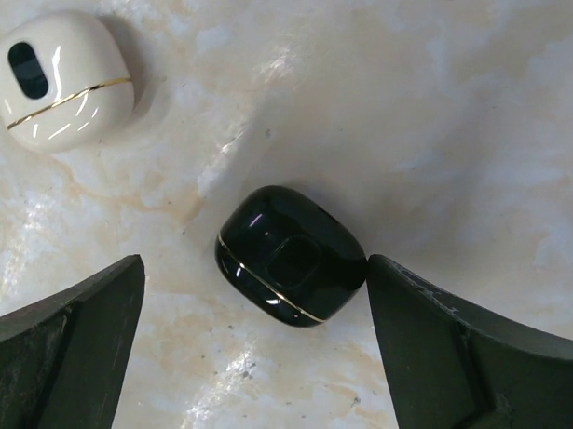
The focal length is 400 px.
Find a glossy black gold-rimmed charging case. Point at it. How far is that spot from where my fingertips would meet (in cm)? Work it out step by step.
Where the fingertips would meet: at (255, 264), depth ≈ 14.9 cm
Glossy black gold-rimmed charging case: at (291, 259), depth ≈ 13.7 cm
Ahead = object depth - fingertip depth = 13.7 - 14.9 = -1.2 cm
Right of the fingertips ≈ 1.3 cm
Down from the fingertips ≈ -0.3 cm
Distance = √(ahead² + right² + down²) = √((-1.2)² + 1.3² + (-0.3)²) = 1.8 cm
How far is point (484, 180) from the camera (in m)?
0.138
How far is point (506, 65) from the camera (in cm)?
12.5
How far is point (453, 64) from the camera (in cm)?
12.8
